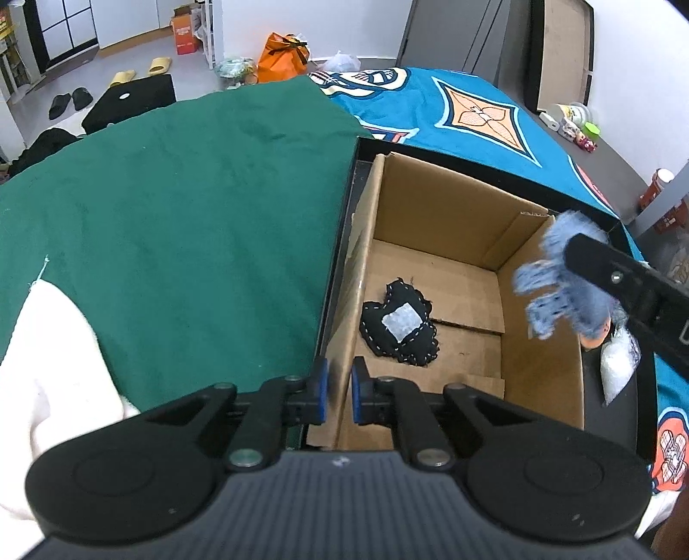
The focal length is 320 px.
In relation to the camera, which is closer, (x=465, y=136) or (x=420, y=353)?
(x=420, y=353)

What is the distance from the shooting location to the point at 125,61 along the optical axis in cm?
128.4

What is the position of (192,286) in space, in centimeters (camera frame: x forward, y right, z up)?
(25.7, -12.7, 0.0)

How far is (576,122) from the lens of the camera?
22.18 inches

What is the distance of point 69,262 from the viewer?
0.820 ft

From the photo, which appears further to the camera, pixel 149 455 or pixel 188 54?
pixel 188 54

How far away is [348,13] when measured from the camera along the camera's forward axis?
1029 millimetres

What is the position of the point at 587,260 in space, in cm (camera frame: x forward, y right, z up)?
(10.0, 9.9, 1.1)

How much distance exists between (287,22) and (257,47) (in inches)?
6.49

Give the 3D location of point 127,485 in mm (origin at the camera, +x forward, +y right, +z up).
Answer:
(42, -40, -38)

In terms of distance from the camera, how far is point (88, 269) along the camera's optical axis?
0.250 metres

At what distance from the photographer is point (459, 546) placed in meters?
0.035

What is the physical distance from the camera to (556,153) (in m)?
0.435

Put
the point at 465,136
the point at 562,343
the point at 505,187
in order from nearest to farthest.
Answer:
the point at 562,343
the point at 505,187
the point at 465,136

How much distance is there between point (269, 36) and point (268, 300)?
1197 mm

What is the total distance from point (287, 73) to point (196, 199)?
1013mm

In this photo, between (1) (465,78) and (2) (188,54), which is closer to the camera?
(1) (465,78)

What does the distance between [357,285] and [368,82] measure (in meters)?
0.451

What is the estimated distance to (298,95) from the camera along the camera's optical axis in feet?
1.350

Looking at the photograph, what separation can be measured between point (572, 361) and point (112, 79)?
1960 mm

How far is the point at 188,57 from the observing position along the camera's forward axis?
1.281 metres

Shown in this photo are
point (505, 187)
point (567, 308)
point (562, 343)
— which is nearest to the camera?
point (567, 308)

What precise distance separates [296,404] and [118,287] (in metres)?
0.249
